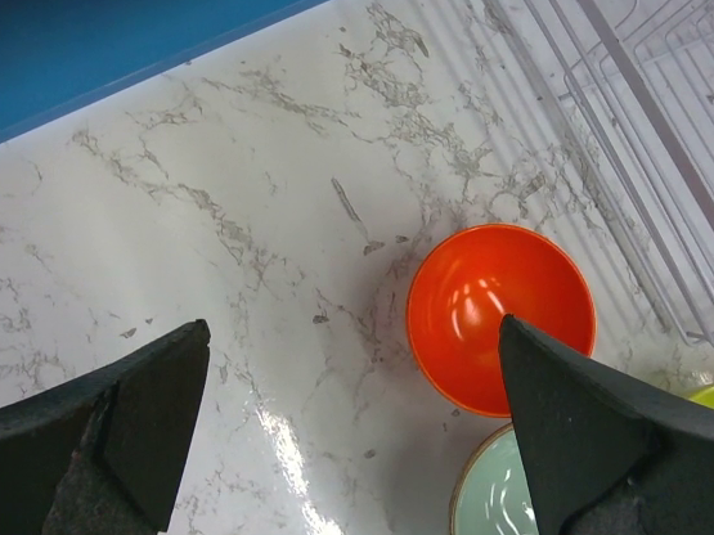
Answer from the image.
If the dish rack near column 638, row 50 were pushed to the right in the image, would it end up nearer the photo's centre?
no

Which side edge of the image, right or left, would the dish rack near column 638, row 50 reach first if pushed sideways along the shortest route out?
right

